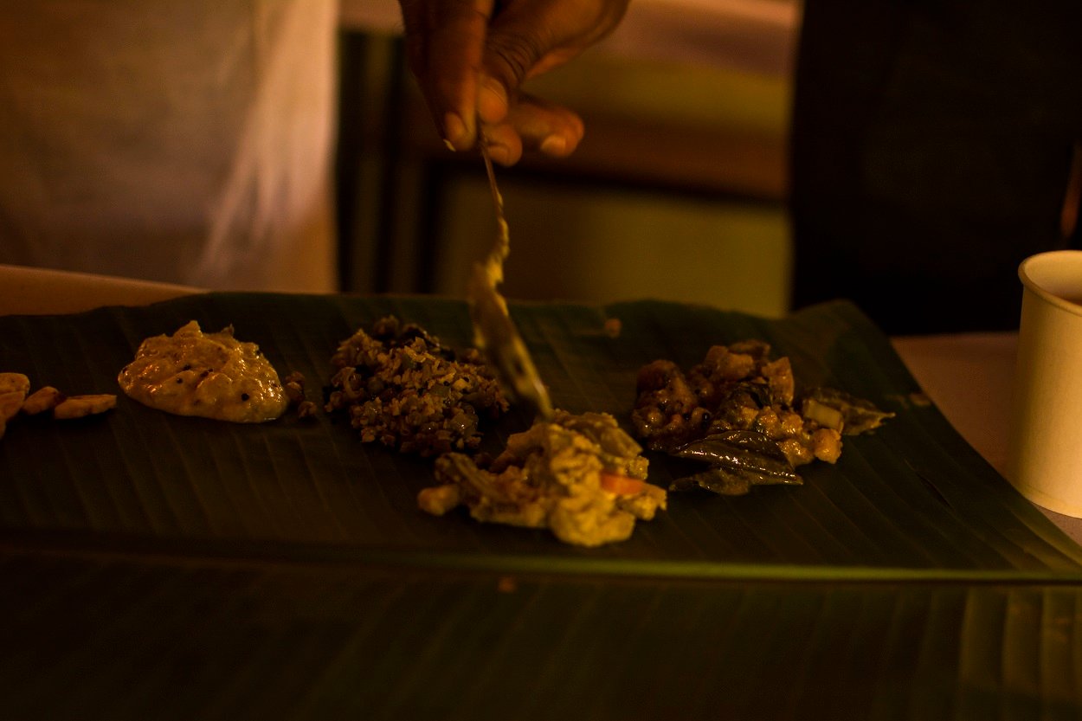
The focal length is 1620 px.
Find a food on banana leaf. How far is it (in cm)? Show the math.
Position in the image: (743, 418)
Endpoints: (633, 409), (891, 415)
Size in pixels = √((891 - 633)² + (415 - 409)²) = 258 px
Physical size ≈ 10.0 cm
Depth = focal length · physical size / size in pixels = 1620 · 10.0 / 258 = 62.8 cm
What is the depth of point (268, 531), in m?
0.54
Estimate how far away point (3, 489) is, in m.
0.55
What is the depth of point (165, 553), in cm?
52.8
